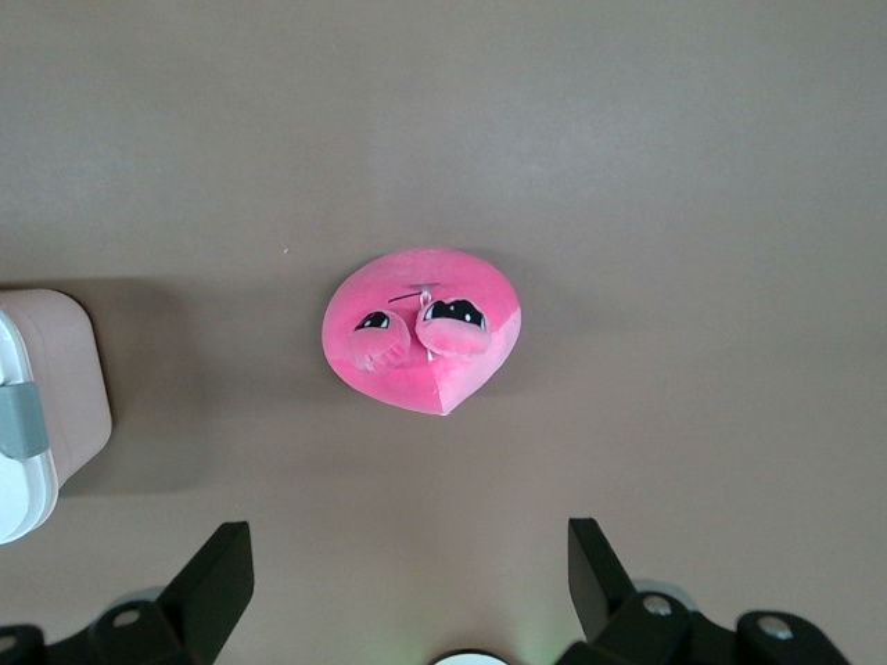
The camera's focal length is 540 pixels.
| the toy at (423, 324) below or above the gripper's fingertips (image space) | above |
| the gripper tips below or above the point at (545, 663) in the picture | above |
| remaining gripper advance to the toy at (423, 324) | 25.2 centimeters |
